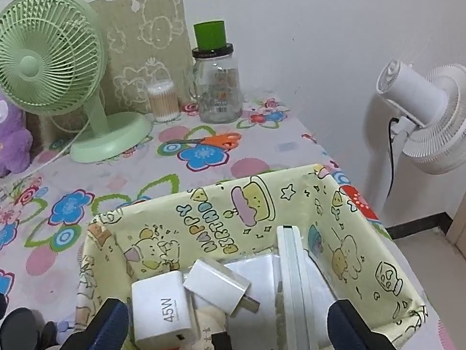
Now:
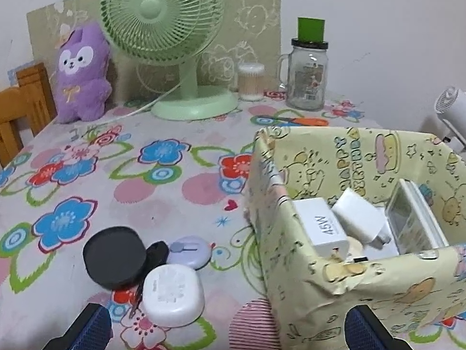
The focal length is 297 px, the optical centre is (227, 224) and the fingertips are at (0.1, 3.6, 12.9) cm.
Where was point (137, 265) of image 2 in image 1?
[30, 349]
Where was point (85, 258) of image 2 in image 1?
[0, 340]
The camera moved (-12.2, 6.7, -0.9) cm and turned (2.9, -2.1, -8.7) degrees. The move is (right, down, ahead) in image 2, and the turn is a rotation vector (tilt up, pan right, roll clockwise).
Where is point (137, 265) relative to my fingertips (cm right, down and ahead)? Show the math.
Match in image 1: (30, 349)
Lens distortion: too large to triangulate
Estimated depth ≈ 22.9 cm
Right of the camera ≈ -7.2 cm
Down from the camera ≈ 3.3 cm
From the fingertips = (right, down, depth) - fingertips = (-7.2, 3.3, 22.9) - (0.1, 3.6, 12.9) = (-7.3, -0.3, 10.0) cm
Between the fingers? no
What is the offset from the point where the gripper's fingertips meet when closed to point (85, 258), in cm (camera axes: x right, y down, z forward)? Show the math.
Match in image 1: (0, 340)
Lens distortion: too large to triangulate
Estimated depth ≈ 23.9 cm
Right of the camera ≈ -12.5 cm
Down from the camera ≈ 3.0 cm
From the fingertips = (right, down, depth) - fingertips = (-12.5, 3.0, 23.9) - (0.1, 3.6, 12.9) = (-12.6, -0.6, 11.0) cm
Between the fingers? no
